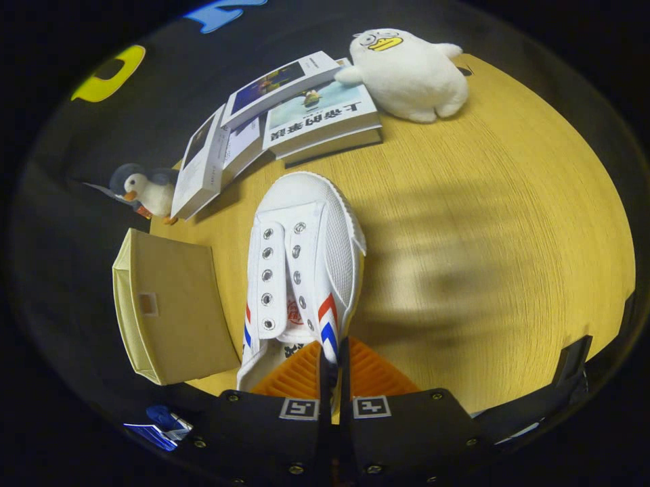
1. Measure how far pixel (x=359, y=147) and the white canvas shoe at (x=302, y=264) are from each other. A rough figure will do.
251 mm
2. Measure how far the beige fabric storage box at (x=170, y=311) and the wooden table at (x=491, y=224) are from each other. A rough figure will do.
449 mm
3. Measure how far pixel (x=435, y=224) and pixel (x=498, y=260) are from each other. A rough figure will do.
90 mm
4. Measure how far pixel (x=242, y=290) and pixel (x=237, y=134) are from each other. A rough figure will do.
327 mm
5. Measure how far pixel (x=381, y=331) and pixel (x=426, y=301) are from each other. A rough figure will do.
66 mm
